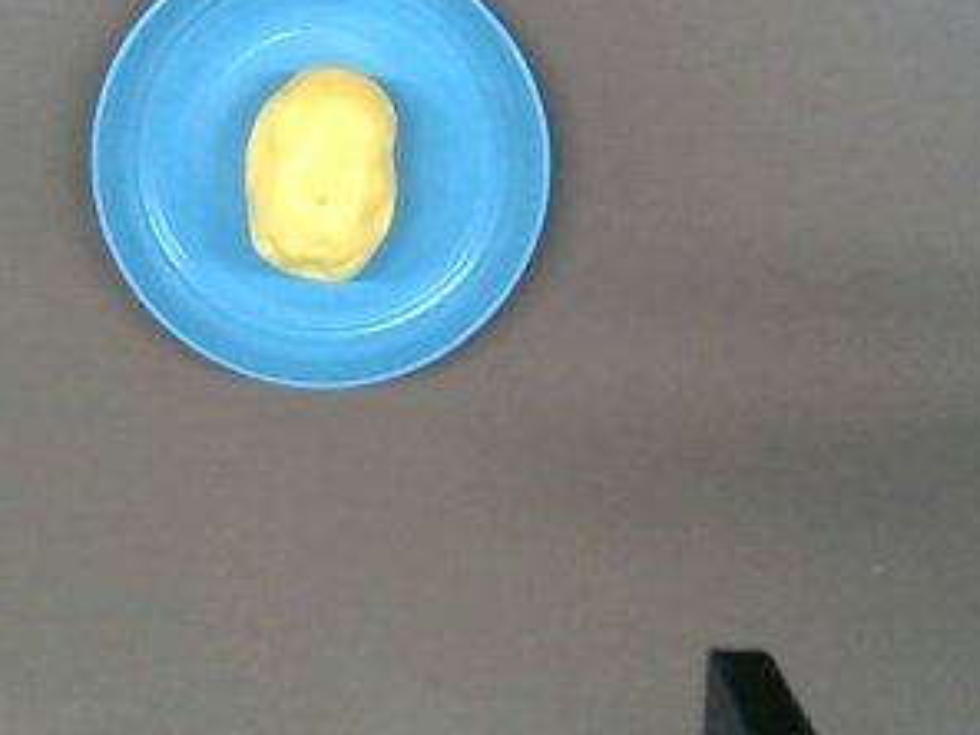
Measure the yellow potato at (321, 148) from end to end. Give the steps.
Physical size ≈ 8.9 cm
Opposite edges: (321, 67), (321, 279)
Size in pixels = 279 - 67 = 212 px
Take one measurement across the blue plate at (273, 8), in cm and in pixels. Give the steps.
Physical size ≈ 20.0 cm
Opposite edges: (94, 162), (547, 162)
Size in pixels = 547 - 94 = 453 px
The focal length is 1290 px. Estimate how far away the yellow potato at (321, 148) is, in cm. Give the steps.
Distance from the camera = focal length × physical size / size in pixels = 1290 × 8.9 / 212 = 54.2 cm
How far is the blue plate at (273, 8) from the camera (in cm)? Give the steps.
Distance from the camera = focal length × physical size / size in pixels = 1290 × 20.0 / 453 = 57.0 cm
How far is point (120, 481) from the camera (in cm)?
60.6
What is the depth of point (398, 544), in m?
0.610
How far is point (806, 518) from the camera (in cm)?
60.8
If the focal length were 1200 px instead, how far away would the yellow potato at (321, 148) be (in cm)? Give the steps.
Distance from the camera = focal length × physical size / size in pixels = 1200 × 8.9 / 212 = 50.4 cm
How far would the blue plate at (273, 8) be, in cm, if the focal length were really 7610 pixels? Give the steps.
Distance from the camera = focal length × physical size / size in pixels = 7610 × 20.0 / 453 = 336.0 cm
